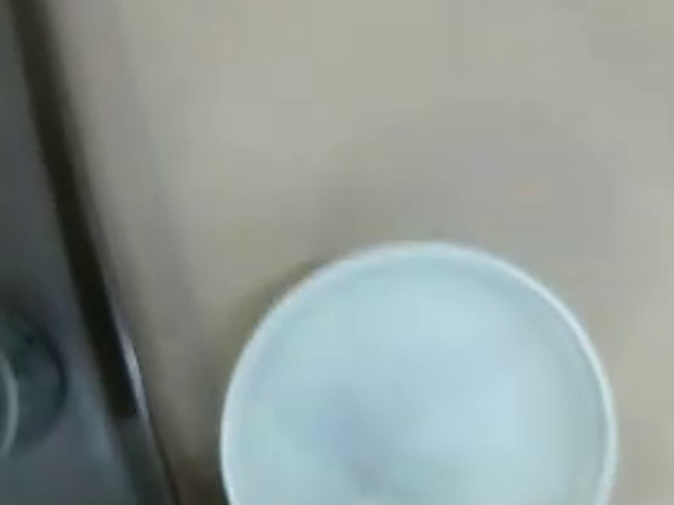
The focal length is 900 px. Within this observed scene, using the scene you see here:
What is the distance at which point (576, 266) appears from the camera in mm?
298

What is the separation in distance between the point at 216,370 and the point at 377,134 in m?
0.095

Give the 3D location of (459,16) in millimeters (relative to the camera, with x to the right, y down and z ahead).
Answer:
(42, -82, 301)

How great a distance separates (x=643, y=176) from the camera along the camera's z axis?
0.300m

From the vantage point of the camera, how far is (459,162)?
0.299 m

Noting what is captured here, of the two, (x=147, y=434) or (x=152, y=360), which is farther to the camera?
(x=152, y=360)

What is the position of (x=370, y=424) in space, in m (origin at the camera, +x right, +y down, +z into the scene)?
(0.011, 0.057, 0.293)

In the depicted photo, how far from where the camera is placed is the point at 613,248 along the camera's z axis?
29.9 cm

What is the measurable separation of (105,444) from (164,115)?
0.367ft

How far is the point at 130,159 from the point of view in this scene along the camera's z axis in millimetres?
295

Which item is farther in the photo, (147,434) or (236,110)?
(236,110)

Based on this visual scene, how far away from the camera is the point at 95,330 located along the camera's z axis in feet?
0.947

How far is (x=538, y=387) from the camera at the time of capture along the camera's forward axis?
277 millimetres

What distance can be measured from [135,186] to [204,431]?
85 mm

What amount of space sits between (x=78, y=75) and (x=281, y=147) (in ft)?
0.246

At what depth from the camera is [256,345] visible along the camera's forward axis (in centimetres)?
24.5

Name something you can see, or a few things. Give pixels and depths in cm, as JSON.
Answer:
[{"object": "white bowl", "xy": [417, 441], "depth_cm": 29.3}]
